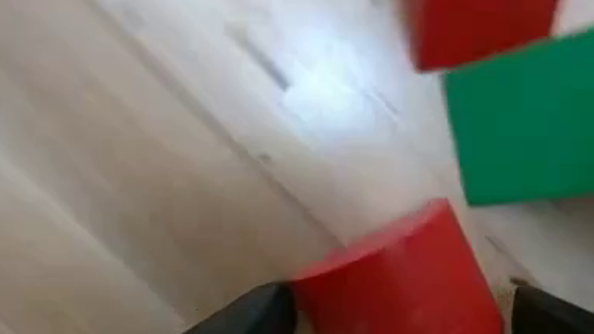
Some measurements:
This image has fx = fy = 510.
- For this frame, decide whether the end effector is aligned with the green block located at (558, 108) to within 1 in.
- No
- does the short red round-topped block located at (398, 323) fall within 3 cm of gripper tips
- Yes
